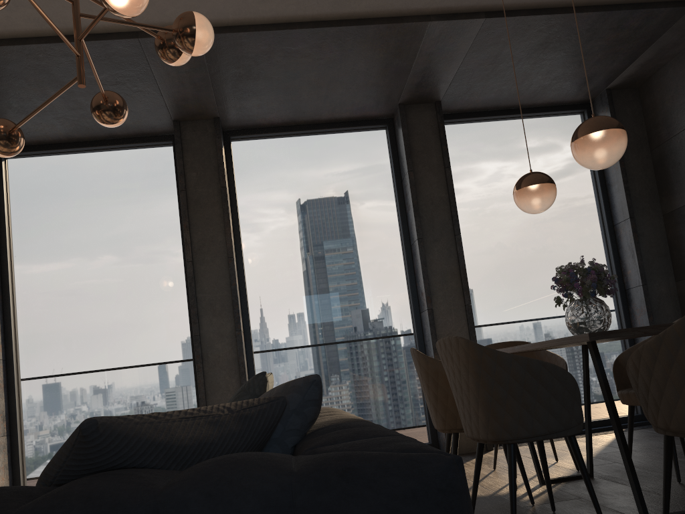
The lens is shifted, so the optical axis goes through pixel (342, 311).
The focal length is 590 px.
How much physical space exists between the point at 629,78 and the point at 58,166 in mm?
5007

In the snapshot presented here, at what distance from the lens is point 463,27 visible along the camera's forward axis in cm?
407

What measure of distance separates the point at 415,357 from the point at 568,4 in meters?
2.80

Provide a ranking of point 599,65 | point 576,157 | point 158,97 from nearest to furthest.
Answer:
point 576,157, point 158,97, point 599,65

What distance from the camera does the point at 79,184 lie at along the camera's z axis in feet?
16.6

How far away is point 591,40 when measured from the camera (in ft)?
14.6

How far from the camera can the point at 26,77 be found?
13.2ft

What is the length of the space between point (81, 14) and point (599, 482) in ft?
11.1

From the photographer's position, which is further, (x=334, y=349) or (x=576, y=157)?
(x=334, y=349)

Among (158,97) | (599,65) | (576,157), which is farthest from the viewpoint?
(599,65)

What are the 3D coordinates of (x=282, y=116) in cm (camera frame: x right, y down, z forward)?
(-52, -167, 508)

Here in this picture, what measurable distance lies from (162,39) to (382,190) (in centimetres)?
270

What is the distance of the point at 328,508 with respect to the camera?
89 cm

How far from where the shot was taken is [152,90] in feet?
14.4

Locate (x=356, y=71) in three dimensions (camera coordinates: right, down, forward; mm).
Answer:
(104, -1818, 4480)

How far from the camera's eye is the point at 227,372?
4707mm

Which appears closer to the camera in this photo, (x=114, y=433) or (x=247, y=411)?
(x=114, y=433)

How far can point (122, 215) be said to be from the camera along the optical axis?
5053mm

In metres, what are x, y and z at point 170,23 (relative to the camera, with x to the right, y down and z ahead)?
(-1.08, -1.81, 3.72)

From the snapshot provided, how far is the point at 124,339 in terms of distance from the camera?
4.92 meters

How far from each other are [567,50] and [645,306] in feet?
7.27

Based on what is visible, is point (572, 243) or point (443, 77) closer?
point (443, 77)

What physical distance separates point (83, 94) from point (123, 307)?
1677mm
